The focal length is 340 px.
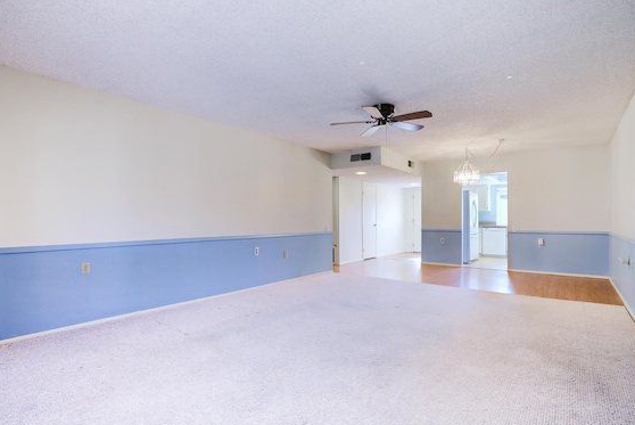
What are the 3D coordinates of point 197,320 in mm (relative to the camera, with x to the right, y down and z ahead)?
(-1340, 1212, 3843)

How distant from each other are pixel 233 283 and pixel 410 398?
3.66m

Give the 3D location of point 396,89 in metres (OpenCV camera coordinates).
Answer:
(0.84, -1.31, 3.67)

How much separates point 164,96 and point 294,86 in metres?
1.54

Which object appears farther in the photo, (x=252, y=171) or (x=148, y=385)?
(x=252, y=171)

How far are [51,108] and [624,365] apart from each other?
5.57 metres

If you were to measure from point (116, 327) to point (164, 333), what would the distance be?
0.61 meters

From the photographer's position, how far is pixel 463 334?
328cm

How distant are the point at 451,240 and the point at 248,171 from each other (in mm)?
5157

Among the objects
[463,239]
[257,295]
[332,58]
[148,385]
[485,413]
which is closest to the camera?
[485,413]

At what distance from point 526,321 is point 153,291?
4344mm

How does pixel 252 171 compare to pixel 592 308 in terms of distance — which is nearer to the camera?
pixel 592 308

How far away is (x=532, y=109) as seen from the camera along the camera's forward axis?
4312 mm

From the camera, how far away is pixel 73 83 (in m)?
3.64

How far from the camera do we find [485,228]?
969 centimetres

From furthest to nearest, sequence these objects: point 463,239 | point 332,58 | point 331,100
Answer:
point 463,239 → point 331,100 → point 332,58

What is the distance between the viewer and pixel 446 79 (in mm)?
3408

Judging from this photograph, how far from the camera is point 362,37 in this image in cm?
264

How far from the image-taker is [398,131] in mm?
5355

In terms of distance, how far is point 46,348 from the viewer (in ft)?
10.0

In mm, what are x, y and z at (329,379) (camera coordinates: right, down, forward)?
(85, 1172, 2384)

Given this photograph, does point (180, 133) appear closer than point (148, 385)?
No

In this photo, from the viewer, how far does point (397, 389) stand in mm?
2227
